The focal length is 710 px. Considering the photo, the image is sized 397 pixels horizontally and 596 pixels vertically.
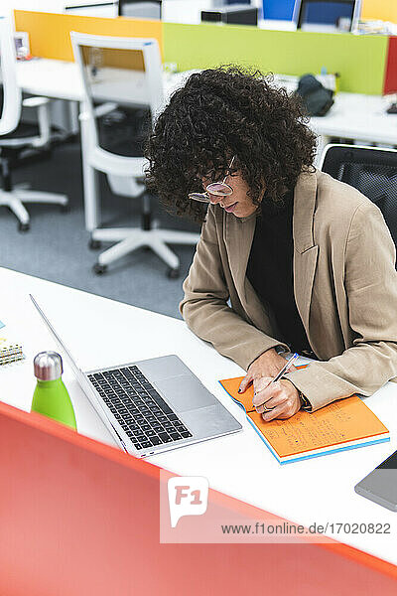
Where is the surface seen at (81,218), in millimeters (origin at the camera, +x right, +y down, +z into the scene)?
(-657, -450, 3996)

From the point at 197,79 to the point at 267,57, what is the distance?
2643 millimetres

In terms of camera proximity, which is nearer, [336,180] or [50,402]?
[50,402]

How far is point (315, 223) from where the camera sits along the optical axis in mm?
1303

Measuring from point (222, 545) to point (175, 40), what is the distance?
3.68m

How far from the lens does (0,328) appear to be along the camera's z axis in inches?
56.1

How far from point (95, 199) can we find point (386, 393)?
2.65 meters

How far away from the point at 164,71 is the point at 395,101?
4.40 ft

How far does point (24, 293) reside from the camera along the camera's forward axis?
1569 millimetres

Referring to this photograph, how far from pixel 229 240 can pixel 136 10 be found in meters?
4.04

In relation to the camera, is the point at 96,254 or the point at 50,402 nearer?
the point at 50,402

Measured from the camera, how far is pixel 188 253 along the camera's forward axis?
11.6 feet

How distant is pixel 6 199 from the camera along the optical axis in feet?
12.9

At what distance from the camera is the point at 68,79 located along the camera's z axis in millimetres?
3826

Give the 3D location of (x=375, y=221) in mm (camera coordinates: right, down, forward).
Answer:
(318, -138, 1271)

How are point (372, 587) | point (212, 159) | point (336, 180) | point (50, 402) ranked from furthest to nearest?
point (336, 180), point (212, 159), point (50, 402), point (372, 587)

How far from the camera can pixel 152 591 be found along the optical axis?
2.33ft

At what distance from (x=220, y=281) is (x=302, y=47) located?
2.48 metres

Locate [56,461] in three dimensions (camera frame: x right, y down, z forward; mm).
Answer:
(-143, 164, 713)

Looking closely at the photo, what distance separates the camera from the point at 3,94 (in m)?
3.54

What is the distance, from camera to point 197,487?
658 millimetres

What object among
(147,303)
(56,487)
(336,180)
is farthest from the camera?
(147,303)

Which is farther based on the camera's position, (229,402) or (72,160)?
(72,160)
